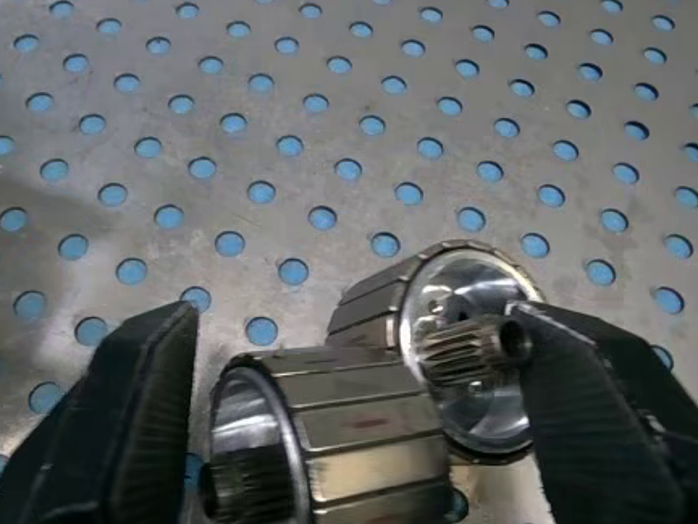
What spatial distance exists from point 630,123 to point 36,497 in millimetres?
191

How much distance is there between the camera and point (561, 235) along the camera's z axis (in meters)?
0.170

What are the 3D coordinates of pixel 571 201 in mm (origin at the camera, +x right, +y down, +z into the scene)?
(59, -16, 177)

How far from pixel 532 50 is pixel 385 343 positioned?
13.7cm

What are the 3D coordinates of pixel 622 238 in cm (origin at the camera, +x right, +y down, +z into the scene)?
(7.1, -0.6, 17.4)

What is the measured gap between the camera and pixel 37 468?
0.199ft

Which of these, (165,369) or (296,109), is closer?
(165,369)

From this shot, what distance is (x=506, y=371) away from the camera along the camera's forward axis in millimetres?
103

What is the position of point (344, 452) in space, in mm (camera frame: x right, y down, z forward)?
(-1, 26, 86)

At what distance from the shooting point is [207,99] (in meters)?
0.173

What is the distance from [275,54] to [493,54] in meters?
0.067

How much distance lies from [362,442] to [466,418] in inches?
1.20

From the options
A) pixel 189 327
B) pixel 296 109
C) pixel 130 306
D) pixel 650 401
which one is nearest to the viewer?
pixel 650 401

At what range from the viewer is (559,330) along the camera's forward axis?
0.090 meters

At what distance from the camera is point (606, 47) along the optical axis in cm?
21.2

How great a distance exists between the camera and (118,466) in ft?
0.201

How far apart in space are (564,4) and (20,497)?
0.220 meters

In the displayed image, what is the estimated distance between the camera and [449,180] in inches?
6.80

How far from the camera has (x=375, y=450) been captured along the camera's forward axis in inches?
3.47

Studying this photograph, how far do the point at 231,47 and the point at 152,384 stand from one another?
0.135 meters

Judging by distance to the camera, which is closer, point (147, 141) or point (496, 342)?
point (496, 342)

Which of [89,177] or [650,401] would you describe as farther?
[89,177]

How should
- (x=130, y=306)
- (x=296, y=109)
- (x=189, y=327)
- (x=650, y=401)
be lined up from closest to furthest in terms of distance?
(x=650, y=401) → (x=189, y=327) → (x=130, y=306) → (x=296, y=109)
